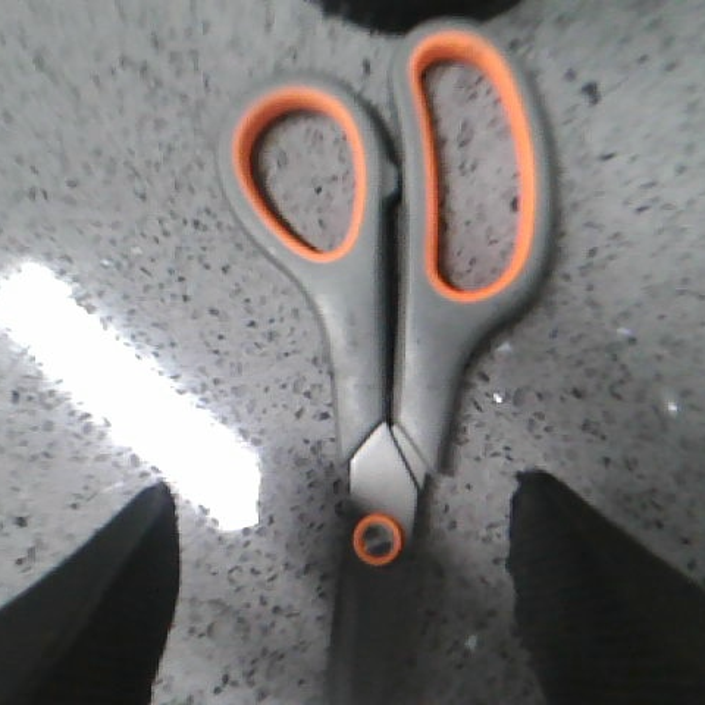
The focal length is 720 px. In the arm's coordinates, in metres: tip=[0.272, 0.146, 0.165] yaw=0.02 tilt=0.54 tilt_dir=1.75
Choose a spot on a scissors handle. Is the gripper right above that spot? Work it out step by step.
Scissors handle: pixel (445, 319)
Spot straight below the gripper: (375, 513)
Gap right in the picture ≈ 0.018 m
Gap up in the picture ≈ 0.043 m
Picture right, in the arm's axes = (cos(yaw), sin(yaw)) = (cos(0.02), sin(0.02)) = (1.000, 0.020)
Picture up, in the arm's axes = (-sin(yaw), cos(yaw)) = (-0.020, 1.000)
Move = gap right × picture right + gap up × picture up = 0.018 × (1.000, 0.020) + 0.043 × (-0.020, 1.000) = (0.017, 0.043) m
Target = tip + move = (0.272, 0.146) + (0.017, 0.043) = (0.289, 0.189) m
Length of the move = √(0.017² + 0.043²) = 0.046 m
Lined up (within 0.02 m)? 0.046 ≥ 0.02, so no
